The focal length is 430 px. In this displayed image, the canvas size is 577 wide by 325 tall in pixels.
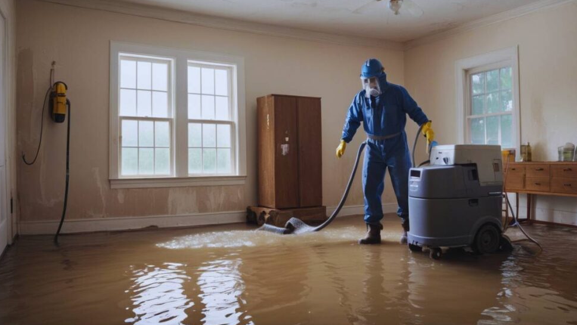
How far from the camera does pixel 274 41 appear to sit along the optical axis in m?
6.27

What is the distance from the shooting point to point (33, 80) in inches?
189

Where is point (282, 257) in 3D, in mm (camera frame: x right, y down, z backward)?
(-52, 795, -3604)

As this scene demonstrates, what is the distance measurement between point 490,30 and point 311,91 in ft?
8.66

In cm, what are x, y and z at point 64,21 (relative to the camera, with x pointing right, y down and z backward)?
(-259, -163, -496)

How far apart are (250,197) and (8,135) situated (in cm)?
293

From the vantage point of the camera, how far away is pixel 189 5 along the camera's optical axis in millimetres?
5340

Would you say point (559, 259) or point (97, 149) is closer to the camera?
point (559, 259)

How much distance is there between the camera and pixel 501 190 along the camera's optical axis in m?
3.52

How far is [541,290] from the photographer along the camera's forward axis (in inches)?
100

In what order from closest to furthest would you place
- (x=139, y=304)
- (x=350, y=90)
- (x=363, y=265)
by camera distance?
1. (x=139, y=304)
2. (x=363, y=265)
3. (x=350, y=90)

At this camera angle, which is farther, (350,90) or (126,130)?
(350,90)

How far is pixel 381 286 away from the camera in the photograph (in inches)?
105

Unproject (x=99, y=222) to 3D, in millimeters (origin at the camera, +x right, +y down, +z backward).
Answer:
(-2231, 705, -5091)

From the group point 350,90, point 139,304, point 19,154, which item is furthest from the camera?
point 350,90

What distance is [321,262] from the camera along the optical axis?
3391 mm

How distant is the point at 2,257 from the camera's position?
3.63m

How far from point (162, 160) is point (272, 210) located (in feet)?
5.07

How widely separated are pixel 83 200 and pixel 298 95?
3.25m

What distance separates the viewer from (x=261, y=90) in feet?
20.1

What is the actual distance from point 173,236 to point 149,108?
5.64 feet

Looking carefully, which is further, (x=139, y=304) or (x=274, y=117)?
(x=274, y=117)

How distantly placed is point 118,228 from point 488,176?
4096 mm
